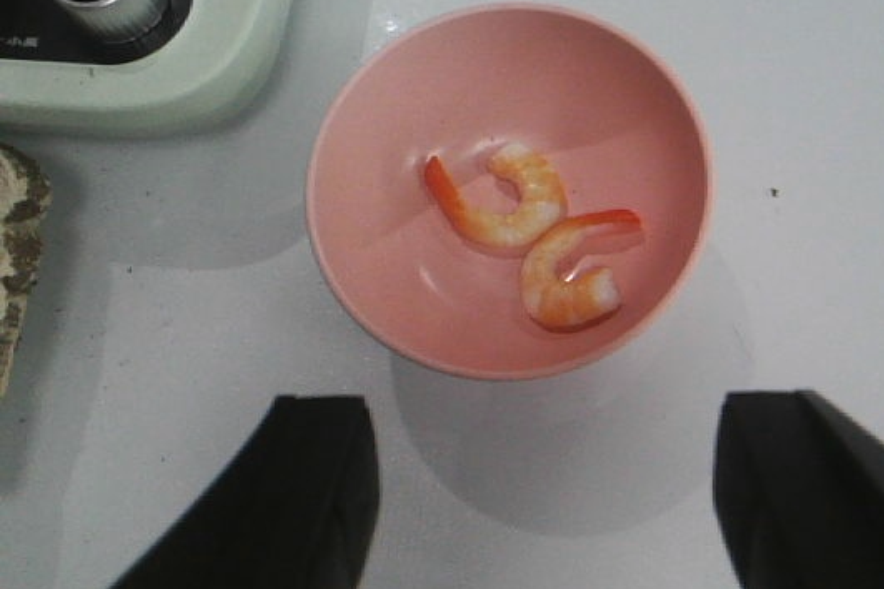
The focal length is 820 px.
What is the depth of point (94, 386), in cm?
31.5
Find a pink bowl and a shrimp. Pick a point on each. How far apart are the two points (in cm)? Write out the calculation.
Pink bowl: pixel (550, 79), depth ~ 30.9 cm
Shrimp: pixel (541, 193), depth ~ 31.7 cm
Gap in the image plane ~ 4.3 cm
Depth gap = 31.7 - 30.9 = 0.8 cm
Straight-line distance = sqrt(gap in the image plane**2 + depth gap**2) = sqrt(4.3**2 + 0.8**2) = 4.4 cm
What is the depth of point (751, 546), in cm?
9.9
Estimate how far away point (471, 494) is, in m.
0.29
